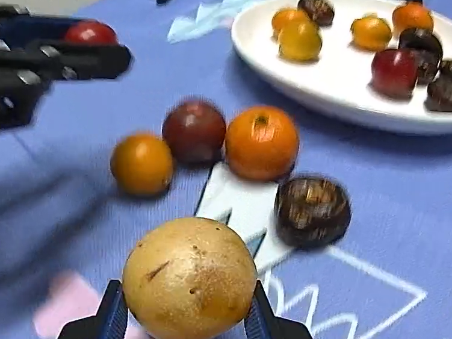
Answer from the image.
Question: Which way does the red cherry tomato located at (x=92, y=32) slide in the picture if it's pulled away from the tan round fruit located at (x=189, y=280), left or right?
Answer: left

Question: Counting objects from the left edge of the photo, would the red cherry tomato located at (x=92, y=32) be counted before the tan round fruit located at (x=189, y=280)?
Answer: yes

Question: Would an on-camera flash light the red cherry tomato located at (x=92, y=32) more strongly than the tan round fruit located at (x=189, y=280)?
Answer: no

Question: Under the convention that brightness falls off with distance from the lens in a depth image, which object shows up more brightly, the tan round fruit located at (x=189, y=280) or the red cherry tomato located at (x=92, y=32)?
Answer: the tan round fruit

